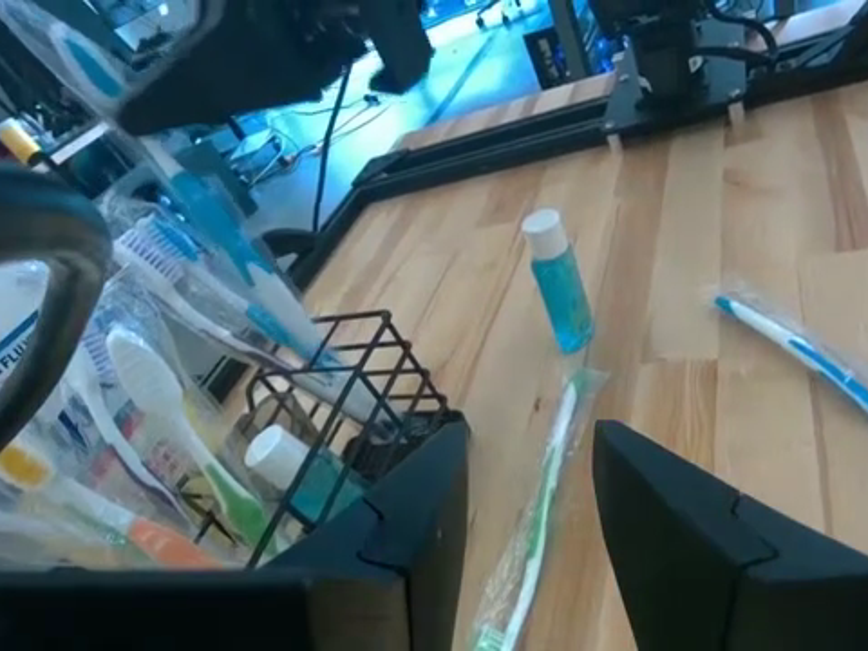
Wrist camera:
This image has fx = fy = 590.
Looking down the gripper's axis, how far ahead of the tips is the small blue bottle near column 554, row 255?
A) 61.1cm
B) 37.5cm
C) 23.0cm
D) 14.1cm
C) 23.0cm
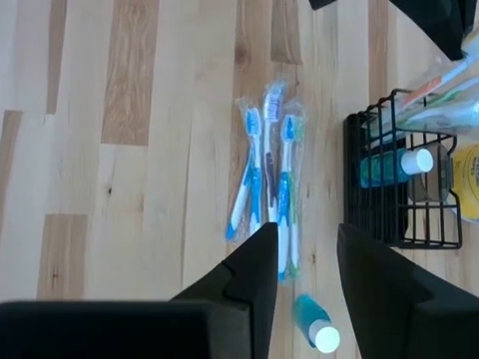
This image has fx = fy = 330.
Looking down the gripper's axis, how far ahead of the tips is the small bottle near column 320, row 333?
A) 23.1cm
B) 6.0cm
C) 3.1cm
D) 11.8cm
D) 11.8cm
